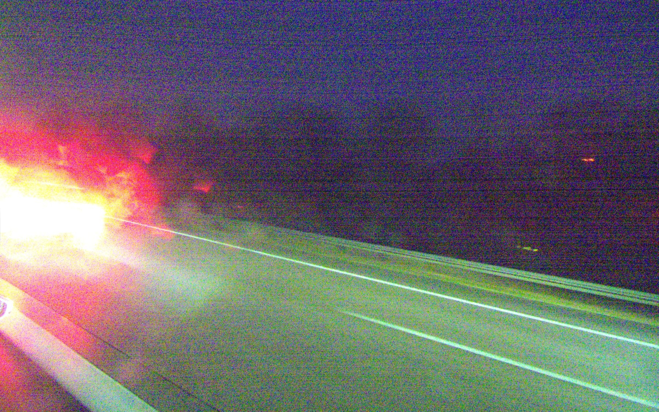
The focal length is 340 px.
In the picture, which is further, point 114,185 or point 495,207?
point 114,185

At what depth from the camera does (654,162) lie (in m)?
15.1

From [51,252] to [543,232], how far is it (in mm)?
18956

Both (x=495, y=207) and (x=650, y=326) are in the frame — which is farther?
(x=495, y=207)

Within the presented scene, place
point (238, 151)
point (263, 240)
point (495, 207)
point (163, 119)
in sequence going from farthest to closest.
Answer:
point (163, 119)
point (238, 151)
point (495, 207)
point (263, 240)

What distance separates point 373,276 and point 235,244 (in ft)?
19.3

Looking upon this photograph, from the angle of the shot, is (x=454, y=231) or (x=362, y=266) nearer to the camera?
(x=362, y=266)

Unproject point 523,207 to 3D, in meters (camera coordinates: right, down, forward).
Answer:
(10.28, -0.39, 18.04)

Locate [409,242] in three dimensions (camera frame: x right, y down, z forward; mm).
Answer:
(4246, 1403, 18261)

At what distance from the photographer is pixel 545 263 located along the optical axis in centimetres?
1611

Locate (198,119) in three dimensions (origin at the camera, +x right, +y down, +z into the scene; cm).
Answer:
(-1193, -822, 3042)

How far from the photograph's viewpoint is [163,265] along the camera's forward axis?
24.5ft

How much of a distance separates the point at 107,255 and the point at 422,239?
1597 cm

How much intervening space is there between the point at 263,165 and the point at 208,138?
11.0 m

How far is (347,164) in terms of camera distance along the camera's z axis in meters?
21.2

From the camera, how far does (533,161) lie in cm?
1699

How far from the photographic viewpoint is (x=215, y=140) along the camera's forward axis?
29.9 metres

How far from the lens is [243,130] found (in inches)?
1088

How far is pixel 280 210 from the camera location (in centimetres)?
2779

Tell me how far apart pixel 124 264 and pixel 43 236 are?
55.3 inches

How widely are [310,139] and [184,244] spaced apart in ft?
55.0

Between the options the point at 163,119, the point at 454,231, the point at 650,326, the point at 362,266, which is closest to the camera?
the point at 650,326

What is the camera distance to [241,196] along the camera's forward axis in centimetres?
3033
